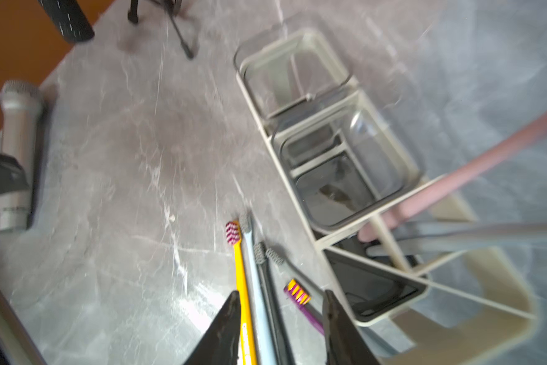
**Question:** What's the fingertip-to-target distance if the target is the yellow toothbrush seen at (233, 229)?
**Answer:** 5.7 in

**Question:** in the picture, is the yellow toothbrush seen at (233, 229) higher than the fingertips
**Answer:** yes

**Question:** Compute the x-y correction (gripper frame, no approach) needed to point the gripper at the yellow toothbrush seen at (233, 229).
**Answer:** 2.1 in to the left, 2.2 in down

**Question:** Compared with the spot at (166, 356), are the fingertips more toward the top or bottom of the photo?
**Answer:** top

